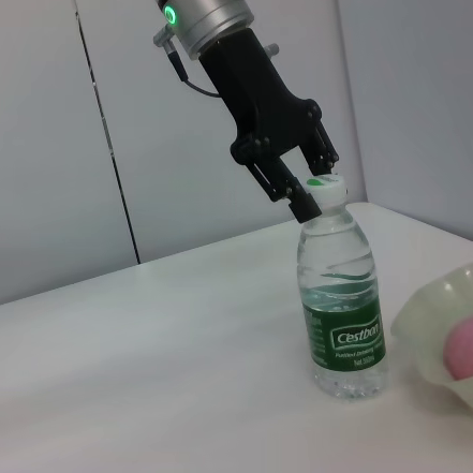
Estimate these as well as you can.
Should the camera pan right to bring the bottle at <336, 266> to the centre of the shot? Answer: Yes.
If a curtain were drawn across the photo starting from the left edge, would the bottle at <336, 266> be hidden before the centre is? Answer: No.
